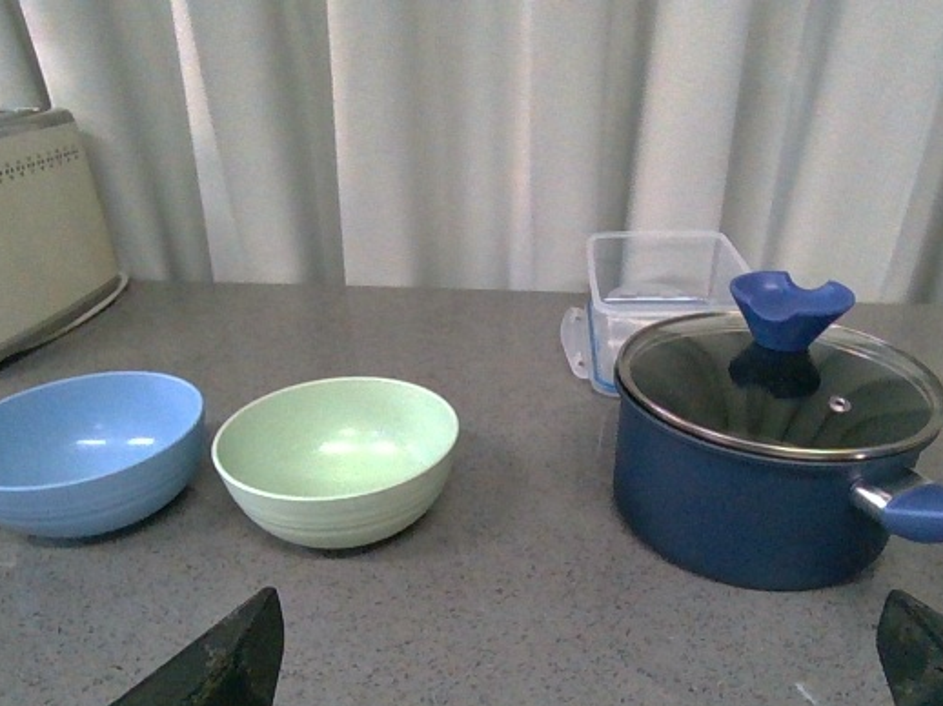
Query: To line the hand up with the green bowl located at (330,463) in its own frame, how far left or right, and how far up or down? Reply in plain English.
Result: Aligning the claw with the green bowl located at (330,463) in the gripper's frame takes 121 mm left and 169 mm down.
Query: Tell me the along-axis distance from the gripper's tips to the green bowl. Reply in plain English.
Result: The green bowl lies ahead of the gripper tips, along the gripper axis, by 314 mm.
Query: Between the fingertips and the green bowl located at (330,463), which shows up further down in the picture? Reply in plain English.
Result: The fingertips are further down in the picture.
